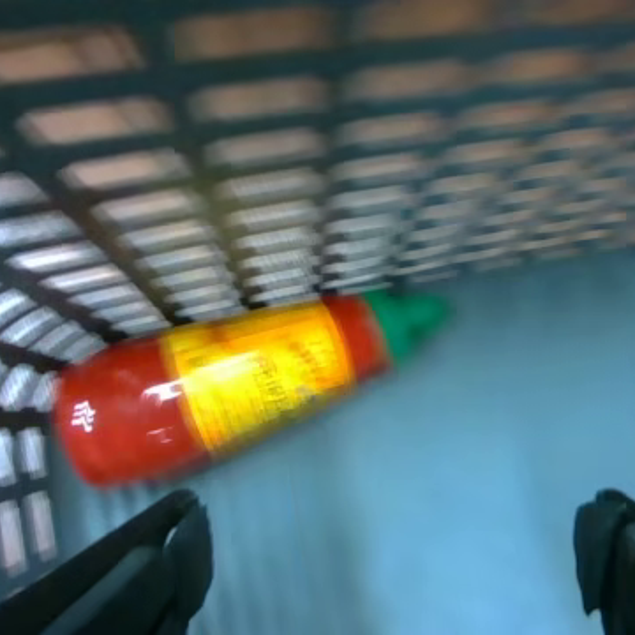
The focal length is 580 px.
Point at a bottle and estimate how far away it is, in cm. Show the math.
Location: (186, 390)
Opposite edges: (238, 317), (267, 432)
Size in the image = sqrt((267 - 238)^2 + (432 - 317)^2) = 119 px
Actual size: about 5.2 cm
Depth = focal length * actual size / size in the image = 580 * 5.2 / 119 = 25.3 cm
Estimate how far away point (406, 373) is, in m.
0.315
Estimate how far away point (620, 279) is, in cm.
34.4
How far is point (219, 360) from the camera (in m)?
0.239
